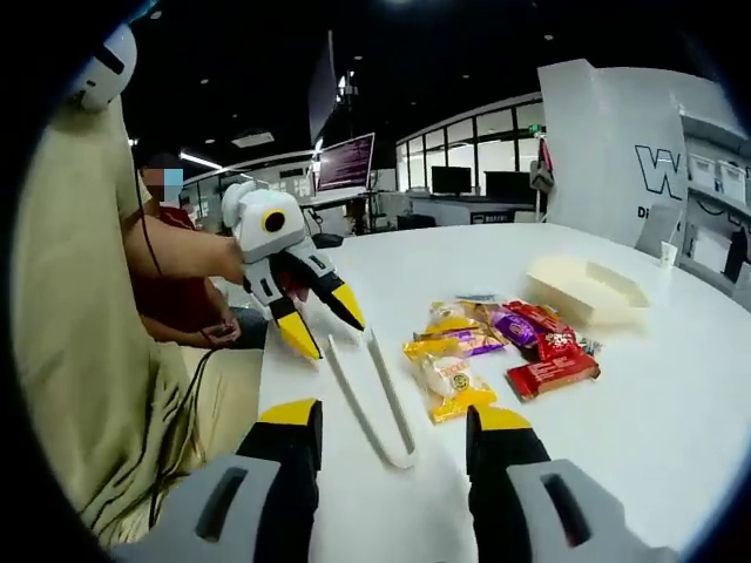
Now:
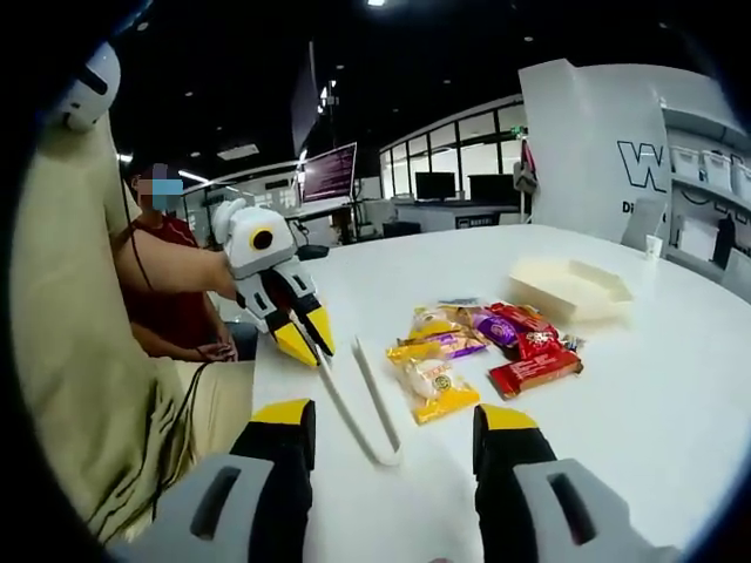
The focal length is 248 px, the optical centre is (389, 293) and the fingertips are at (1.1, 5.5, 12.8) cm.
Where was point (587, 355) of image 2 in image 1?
[603, 360]
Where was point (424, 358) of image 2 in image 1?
[441, 355]
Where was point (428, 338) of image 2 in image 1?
[445, 334]
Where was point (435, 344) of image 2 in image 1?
[453, 340]
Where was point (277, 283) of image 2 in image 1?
[290, 265]
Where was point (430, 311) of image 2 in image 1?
[447, 306]
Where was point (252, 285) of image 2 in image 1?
[260, 270]
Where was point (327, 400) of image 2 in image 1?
[340, 396]
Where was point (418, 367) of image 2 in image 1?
[435, 364]
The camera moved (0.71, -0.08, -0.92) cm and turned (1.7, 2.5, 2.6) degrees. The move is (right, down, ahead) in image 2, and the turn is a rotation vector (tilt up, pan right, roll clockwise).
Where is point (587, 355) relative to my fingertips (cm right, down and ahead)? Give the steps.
In image 1: (603, 360)
Lens distortion: too large to triangulate
Depth by eye ~ 18.6 cm
Right of the camera ~ 20.0 cm
Down from the camera ~ 6.3 cm
From the fingertips = (right, down, depth) - fingertips = (20.0, 6.3, 18.6) - (1.1, 5.5, 12.8) = (18.9, 0.8, 5.8) cm
Is that point where the fingertips would close? no
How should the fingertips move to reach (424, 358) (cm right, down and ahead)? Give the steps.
In image 1: (441, 355)
Lens distortion: too large to triangulate
Depth by eye ~ 19.6 cm
Right of the camera ~ 2.8 cm
Down from the camera ~ 5.3 cm
From the fingertips = (right, down, depth) - fingertips = (2.8, 5.3, 19.6) - (1.1, 5.5, 12.8) = (1.7, -0.2, 6.8) cm
Is that point where the fingertips would close? no
